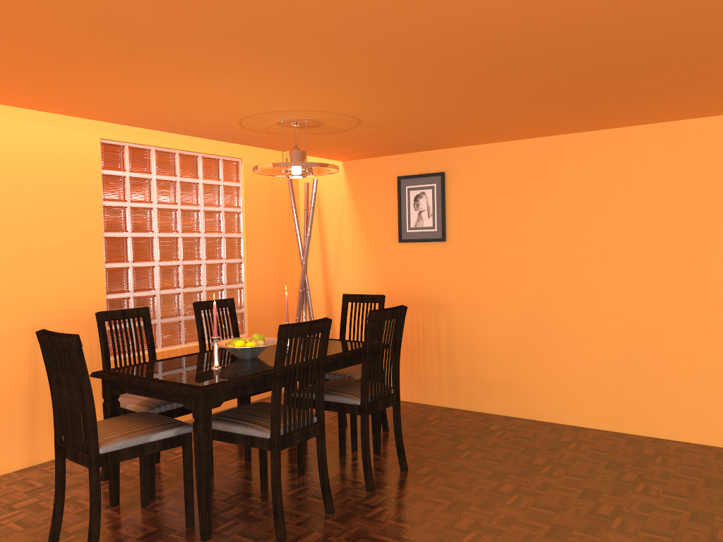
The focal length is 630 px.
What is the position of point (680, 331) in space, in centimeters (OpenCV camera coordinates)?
(171, 32, 335)

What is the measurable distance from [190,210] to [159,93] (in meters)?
1.55

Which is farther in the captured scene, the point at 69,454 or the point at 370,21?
the point at 69,454

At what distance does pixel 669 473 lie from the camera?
2908 millimetres

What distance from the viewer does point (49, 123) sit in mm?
3249

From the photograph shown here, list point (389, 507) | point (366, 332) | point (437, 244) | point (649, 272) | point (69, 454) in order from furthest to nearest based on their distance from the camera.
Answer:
point (437, 244)
point (649, 272)
point (366, 332)
point (389, 507)
point (69, 454)

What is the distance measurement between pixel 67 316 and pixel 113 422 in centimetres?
114

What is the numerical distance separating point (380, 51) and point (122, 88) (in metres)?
1.07

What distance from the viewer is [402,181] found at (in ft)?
14.1

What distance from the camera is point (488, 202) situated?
3952 millimetres

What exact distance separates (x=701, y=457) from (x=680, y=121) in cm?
173

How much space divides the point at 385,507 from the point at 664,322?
6.13 feet

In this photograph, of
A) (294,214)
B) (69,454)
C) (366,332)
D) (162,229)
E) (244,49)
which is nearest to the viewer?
(244,49)

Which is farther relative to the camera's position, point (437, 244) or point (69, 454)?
point (437, 244)

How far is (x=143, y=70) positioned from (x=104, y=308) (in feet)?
5.69

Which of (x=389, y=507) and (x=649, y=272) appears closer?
(x=389, y=507)

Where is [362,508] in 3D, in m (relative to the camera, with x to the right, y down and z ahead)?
(0.00, 0.98, 2.58)

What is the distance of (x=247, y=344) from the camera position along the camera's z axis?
9.29 feet

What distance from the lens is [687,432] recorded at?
3347 mm

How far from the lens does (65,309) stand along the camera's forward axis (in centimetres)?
333

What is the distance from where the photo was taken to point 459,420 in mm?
3865

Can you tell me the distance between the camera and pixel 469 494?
2.71 meters

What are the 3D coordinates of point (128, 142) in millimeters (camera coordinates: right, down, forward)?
(-1352, -747, 3628)
